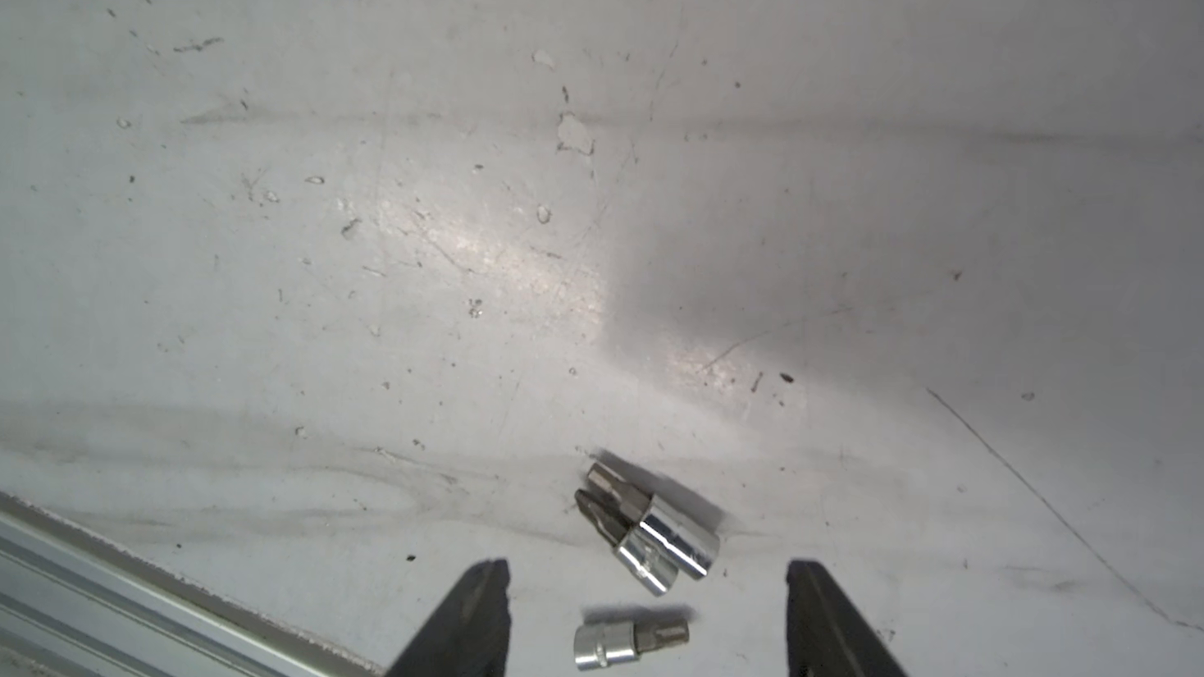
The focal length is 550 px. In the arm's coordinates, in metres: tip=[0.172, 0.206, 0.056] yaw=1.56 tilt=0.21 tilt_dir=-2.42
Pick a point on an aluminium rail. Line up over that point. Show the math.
Aluminium rail: pixel (50, 554)
Spot straight below the gripper: (679, 436)
Offset right in the picture ≈ -0.214 m
Offset up in the picture ≈ -0.065 m
Picture right, in the arm's axes = (cos(yaw), sin(yaw)) = (cos(1.56), sin(1.56)) = (0.011, 1.000)
Picture up, in the arm's axes = (-sin(yaw), cos(yaw)) = (-1.000, 0.011)
Move = offset right × picture right + offset up × picture up = -0.214 × (0.011, 1.000) + (-0.065) × (-1.000, 0.011) = (0.063, -0.215) m
New position = tip + move = (0.172, 0.206) + (0.063, -0.215) = (0.235, -0.009) m
Distance to move = √(0.063² + (-0.215)²) = 0.224 m
Lined up to begin with (within 0.02 m)? 0.224 ≥ 0.02, so no
